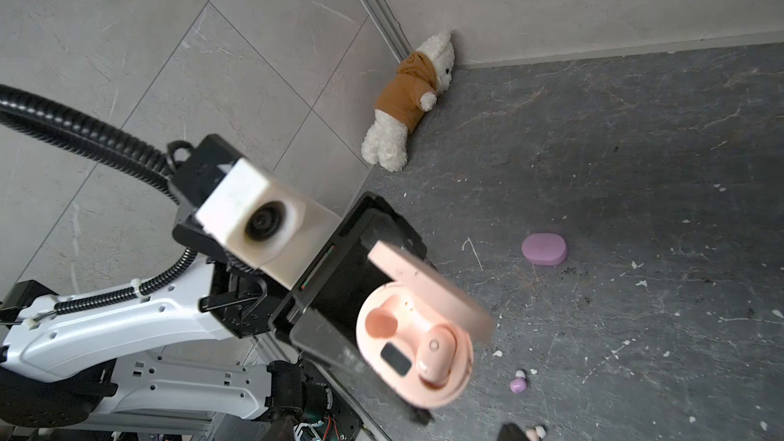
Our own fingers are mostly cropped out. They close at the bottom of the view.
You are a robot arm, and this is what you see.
is it lined up with the peach oval charging case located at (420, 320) within 2 centimetres or not
Answer yes or no.
=> yes
is it lined up with the peach earbud located at (439, 344) within 3 centimetres or not
Answer yes or no.
=> yes
how far till the fingertips are even with the peach earbud located at (439, 344)
=> 4.1 centimetres
How much more must the gripper move forward for its fingers to be level with the peach oval charging case?
=> 5.2 centimetres
